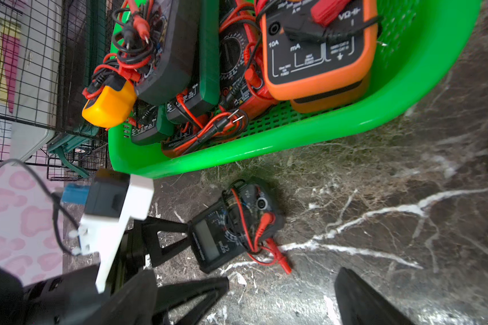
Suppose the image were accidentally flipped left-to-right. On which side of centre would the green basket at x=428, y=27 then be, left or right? Left
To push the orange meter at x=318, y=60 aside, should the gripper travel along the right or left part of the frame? Right
